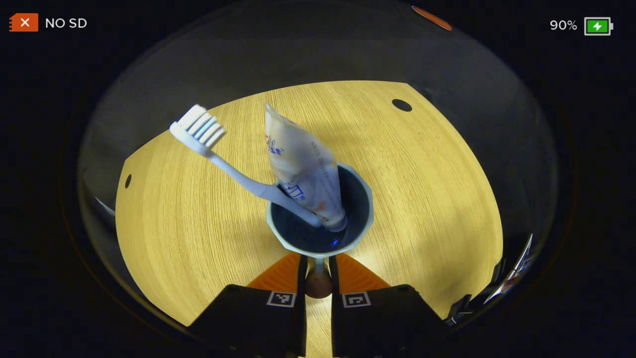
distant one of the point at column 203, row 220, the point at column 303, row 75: the point at column 303, row 75
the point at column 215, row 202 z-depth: 247 millimeters
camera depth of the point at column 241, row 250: 219 millimeters
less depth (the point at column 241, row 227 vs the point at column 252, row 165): the point at column 241, row 227
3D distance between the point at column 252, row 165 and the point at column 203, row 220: 154 millimeters
